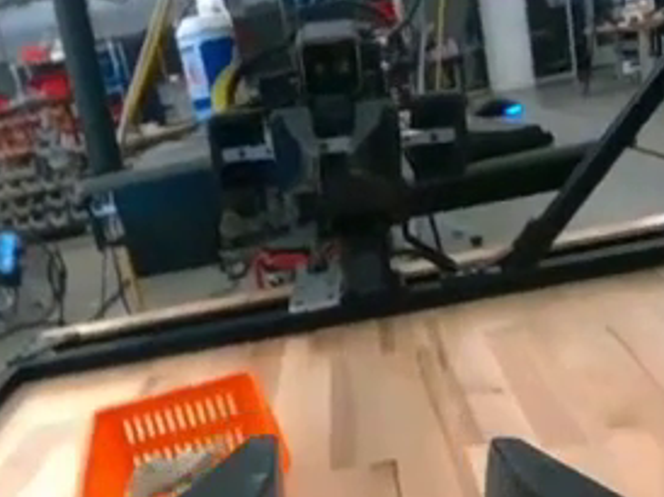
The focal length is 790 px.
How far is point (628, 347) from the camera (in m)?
0.545
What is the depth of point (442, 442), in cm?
48.2
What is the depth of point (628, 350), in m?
0.542
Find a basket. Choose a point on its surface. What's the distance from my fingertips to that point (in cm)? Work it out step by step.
Where the fingertips would meet: pixel (387, 472), depth ≈ 11.0 cm
Basket: pixel (214, 413), depth ≈ 50.3 cm
Forward = object depth - fingertip depth = 50.3 - 11.0 = 39.3 cm
Right of the fingertips ≈ -7.4 cm
Down from the fingertips ≈ 3.1 cm
Distance = √(forward² + right² + down²) = √(39.3² + (-7.4)² + 3.1²) = 40.1 cm
